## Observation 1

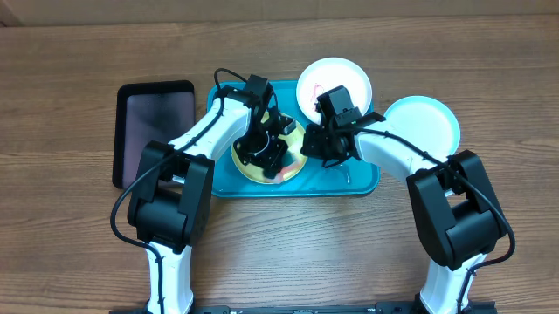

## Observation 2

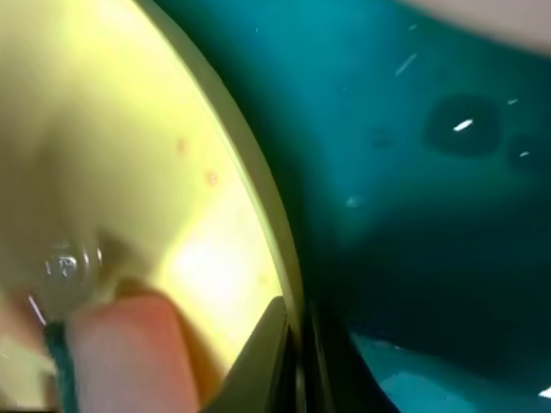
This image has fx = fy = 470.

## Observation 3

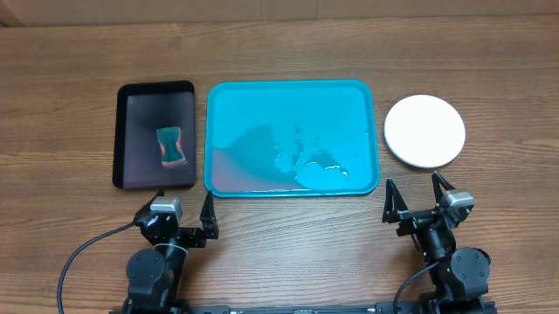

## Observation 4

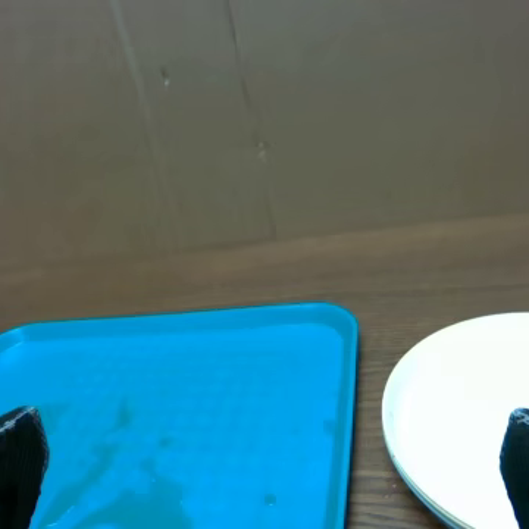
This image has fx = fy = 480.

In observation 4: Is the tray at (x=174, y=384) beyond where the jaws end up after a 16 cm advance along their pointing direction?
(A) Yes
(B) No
(A)
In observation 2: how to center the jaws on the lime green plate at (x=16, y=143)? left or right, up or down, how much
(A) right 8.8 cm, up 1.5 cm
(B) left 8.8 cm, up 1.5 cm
(B)
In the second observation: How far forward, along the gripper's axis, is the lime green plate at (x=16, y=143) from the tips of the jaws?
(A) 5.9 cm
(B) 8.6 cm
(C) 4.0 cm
(A)
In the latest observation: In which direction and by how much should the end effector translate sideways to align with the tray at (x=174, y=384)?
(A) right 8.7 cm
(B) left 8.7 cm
(B)
